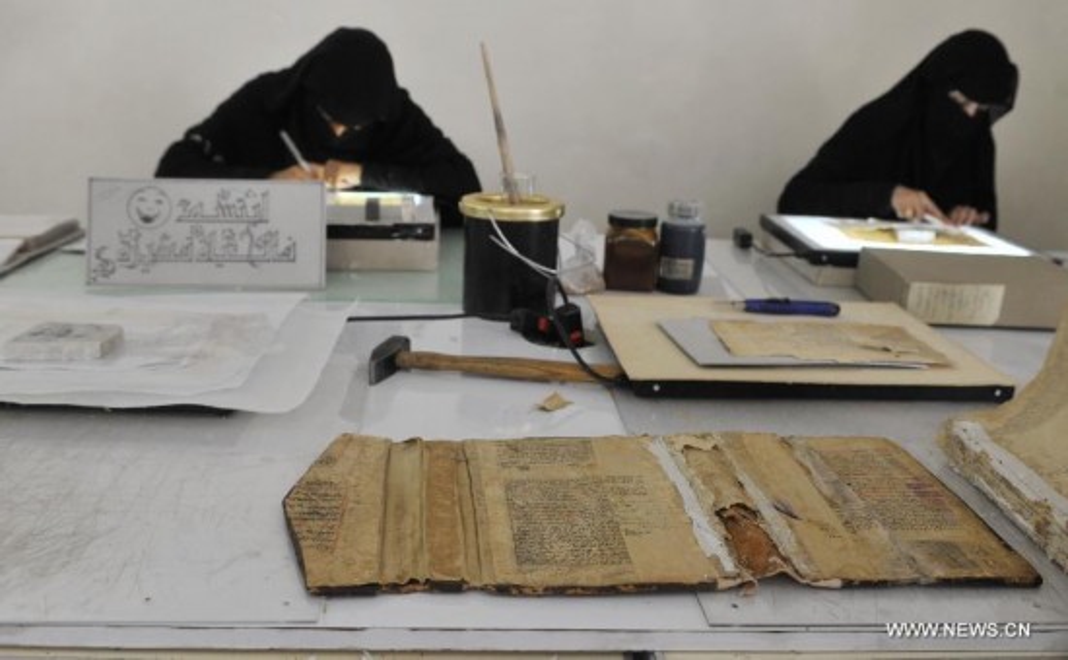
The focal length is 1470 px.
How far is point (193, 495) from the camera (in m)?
1.149
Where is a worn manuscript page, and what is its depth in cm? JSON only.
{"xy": [634, 515], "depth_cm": 112.3}
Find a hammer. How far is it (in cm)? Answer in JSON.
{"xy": [476, 365], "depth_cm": 139.2}
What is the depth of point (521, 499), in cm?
113.7
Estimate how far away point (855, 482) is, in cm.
118.9
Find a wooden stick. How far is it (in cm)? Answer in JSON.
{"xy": [500, 131], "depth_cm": 154.3}
